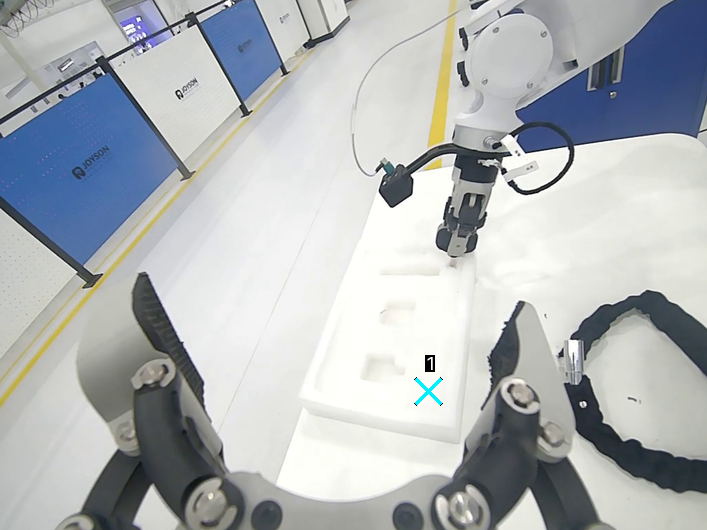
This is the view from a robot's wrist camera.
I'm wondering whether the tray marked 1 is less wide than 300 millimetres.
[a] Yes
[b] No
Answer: a
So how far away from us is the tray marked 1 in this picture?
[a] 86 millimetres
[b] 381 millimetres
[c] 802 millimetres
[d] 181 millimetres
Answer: b
